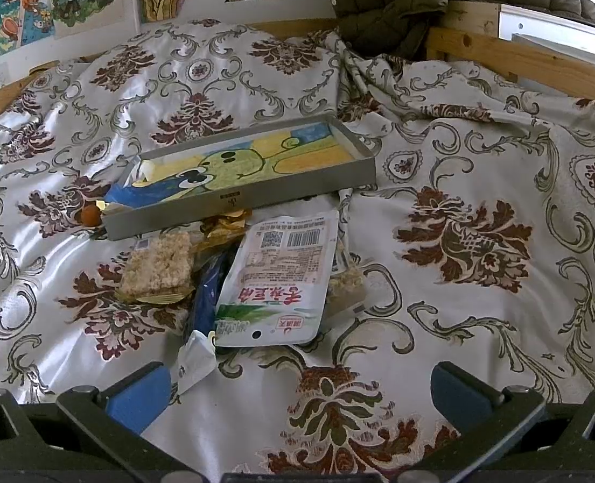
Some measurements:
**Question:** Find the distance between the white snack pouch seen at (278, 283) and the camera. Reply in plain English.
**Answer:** It's about 34.5cm away.

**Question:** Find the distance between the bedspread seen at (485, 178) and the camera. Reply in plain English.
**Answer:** It's about 46.2cm away.

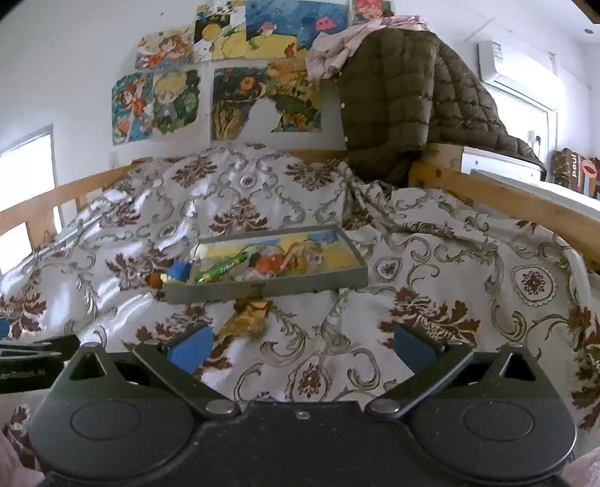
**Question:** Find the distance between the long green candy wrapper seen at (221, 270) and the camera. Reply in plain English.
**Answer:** It's about 49.0cm away.

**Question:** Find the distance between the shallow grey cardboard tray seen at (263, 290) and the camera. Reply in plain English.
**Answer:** It's about 45.6cm away.

